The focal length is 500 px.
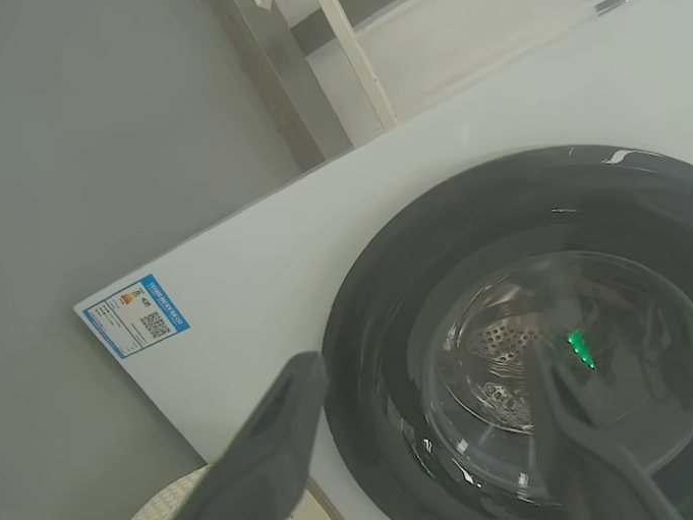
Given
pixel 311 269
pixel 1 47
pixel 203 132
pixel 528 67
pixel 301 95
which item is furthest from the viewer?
pixel 301 95

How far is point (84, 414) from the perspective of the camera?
0.58m

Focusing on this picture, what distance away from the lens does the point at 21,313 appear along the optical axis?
1.919 feet

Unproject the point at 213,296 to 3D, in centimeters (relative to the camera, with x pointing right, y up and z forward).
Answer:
(-12.9, -3.8, 52.7)

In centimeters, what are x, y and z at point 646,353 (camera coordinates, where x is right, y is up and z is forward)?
(29.4, -9.1, 44.7)

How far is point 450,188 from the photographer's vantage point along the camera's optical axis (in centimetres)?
41.8

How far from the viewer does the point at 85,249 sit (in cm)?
69.8

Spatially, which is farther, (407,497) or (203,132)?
(203,132)

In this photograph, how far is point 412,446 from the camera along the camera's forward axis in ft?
1.66

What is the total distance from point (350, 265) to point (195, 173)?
1.895 ft

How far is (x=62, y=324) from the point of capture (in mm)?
617

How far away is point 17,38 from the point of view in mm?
776

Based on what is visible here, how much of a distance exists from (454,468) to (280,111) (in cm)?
100.1

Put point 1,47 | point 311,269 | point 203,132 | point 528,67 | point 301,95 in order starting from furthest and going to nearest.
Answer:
point 301,95, point 203,132, point 1,47, point 311,269, point 528,67

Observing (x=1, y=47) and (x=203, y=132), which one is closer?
(x=1, y=47)

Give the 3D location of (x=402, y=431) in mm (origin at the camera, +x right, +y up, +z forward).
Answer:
(57, -177, 503)

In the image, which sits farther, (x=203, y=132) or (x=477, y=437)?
(x=203, y=132)

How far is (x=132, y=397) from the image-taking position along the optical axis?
64.1 cm

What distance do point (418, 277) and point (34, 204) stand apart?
1.615 ft

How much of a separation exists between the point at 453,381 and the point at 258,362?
204 mm

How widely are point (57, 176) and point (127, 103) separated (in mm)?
250

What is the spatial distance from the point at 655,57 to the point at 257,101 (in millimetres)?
1037

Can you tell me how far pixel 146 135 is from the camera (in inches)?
36.07
